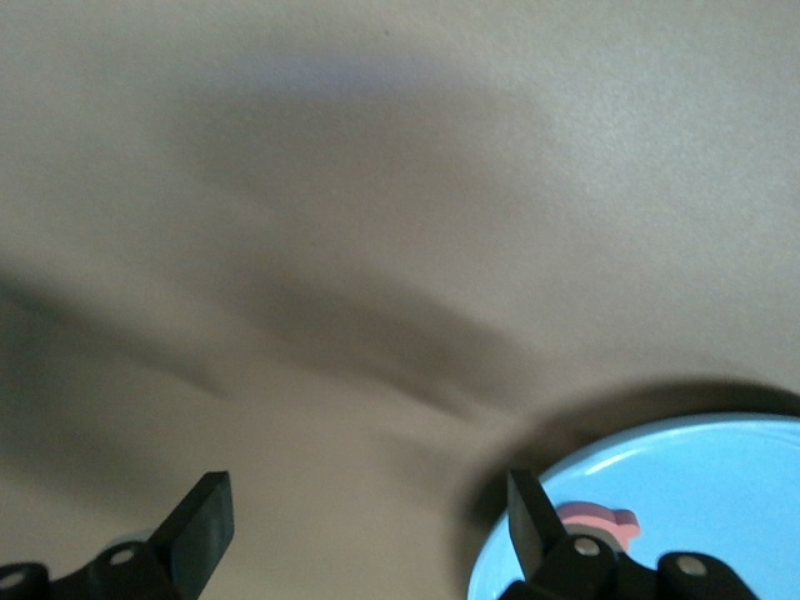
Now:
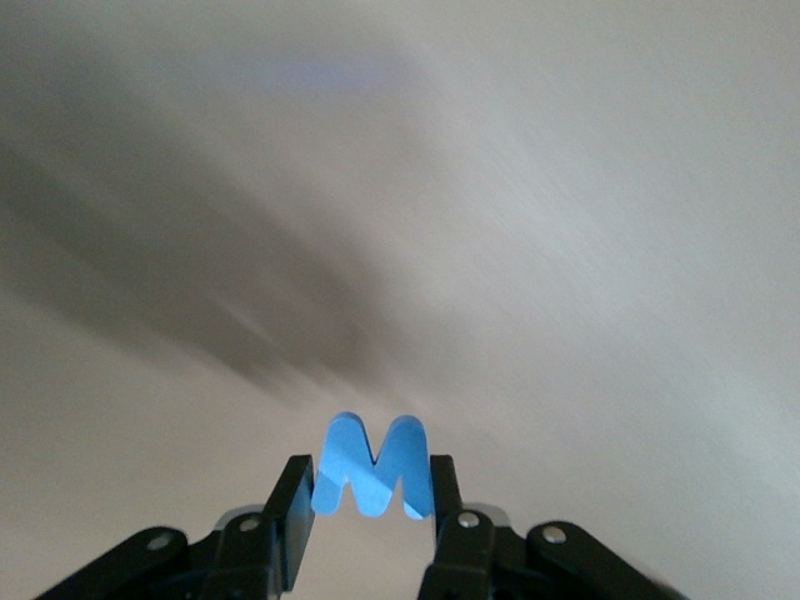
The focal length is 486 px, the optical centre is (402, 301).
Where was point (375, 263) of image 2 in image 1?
[213, 24]
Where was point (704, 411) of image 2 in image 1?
[728, 90]
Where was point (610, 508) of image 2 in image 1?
[637, 282]
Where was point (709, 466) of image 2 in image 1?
[770, 179]
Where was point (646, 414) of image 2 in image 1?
[636, 121]
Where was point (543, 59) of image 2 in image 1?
out of view
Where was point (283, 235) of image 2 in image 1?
[110, 28]
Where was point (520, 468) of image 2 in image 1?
[488, 250]
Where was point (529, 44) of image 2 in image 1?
out of view
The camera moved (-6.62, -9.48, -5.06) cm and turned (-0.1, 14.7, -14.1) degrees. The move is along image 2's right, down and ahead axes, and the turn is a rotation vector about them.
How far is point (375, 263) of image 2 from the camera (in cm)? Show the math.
Same point in image 1: (213, 24)
Lens distortion: small
Without the rotation = (213, 24) rotated by (0.1, -14.7, 14.1) degrees = (140, -71)
Shift in y = -71 - 263 = -334 px
Pixels from centre = -71 - 301 = -372 px
Depth = (focal length * move down - pixels from centre * move ahead) / shift = (486 * (-9.48) - (-372) * (-5.06)) / (-334) = (-4607.28 - 1882.32) / (-334) = -6489.6 / (-334) = 19.4 cm
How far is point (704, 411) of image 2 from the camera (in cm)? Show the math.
Same point in image 1: (728, 90)
Lens distortion: small
Without the rotation = (728, 90) rotated by (0.1, -14.7, 14.1) degrees = (606, 177)
Shift in y = 177 - 411 = -234 px
Pixels from centre = 177 - 301 = -124 px
Depth = (focal length * move down - pixels from centre * move ahead) / shift = (486 * (-9.48) - (-124) * (-5.06)) / (-234) = (-4607.28 - 627.44) / (-234) = -5234.72 / (-234) = 22.4 cm
